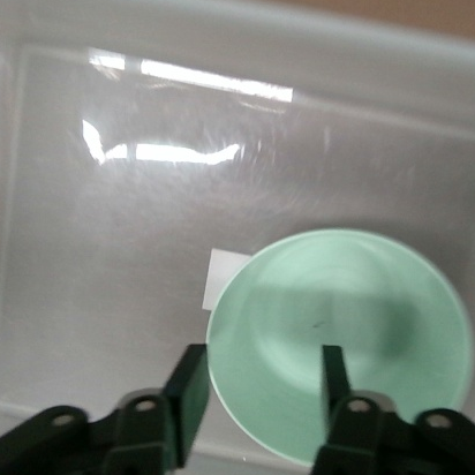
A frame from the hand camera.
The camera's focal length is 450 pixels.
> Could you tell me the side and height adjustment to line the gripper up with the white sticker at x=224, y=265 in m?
Left 0.027 meters, then up 0.028 meters
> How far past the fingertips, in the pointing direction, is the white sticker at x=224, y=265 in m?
0.090 meters
